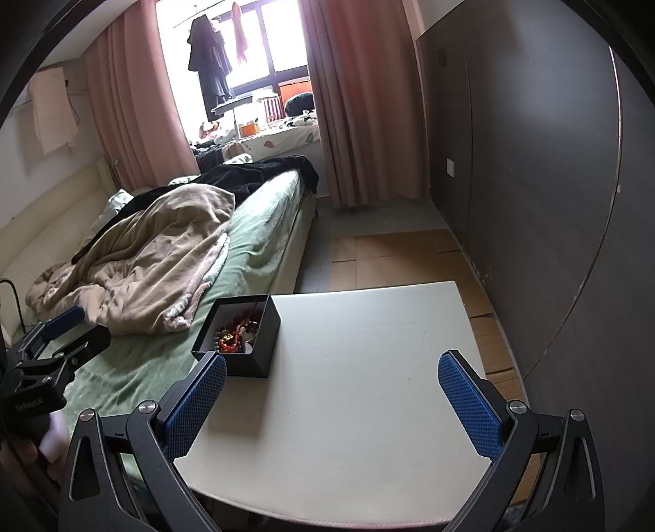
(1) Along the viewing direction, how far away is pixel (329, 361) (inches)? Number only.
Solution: 13.4
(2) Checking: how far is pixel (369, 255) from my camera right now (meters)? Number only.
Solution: 1.282
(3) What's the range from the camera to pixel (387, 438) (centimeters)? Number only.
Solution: 24.0
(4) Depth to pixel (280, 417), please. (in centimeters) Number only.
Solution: 28.2
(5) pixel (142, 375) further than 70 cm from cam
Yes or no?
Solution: No
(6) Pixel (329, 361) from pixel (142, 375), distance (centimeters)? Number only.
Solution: 35.8
